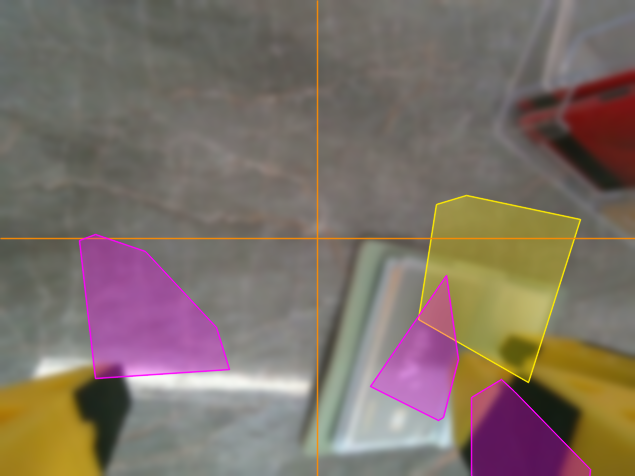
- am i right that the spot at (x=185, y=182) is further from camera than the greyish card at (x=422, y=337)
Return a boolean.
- False
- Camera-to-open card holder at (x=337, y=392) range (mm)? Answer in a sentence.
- The estimated depth of the open card holder at (x=337, y=392) from the camera is 179 mm.
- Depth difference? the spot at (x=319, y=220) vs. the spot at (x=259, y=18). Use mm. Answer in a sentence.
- The extra depth of the spot at (x=319, y=220) over the spot at (x=259, y=18) is 27 mm.
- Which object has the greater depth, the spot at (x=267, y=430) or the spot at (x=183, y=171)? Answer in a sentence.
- Of the two, the spot at (x=267, y=430) and the spot at (x=183, y=171), the farther is the spot at (x=267, y=430).
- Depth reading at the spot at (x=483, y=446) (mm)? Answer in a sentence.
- The z-distance from the camera to the spot at (x=483, y=446) is 147 mm.
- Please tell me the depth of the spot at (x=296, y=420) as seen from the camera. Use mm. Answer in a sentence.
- In camera coordinates, the spot at (x=296, y=420) has a depth of 177 mm.
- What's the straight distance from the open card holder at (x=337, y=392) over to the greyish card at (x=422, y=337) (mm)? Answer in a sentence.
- Taking depth into account, the open card holder at (x=337, y=392) and the greyish card at (x=422, y=337) are 48 mm apart.
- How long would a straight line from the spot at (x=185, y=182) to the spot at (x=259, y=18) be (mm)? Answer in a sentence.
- The actual distance between the spot at (x=185, y=182) and the spot at (x=259, y=18) is close to 63 mm.
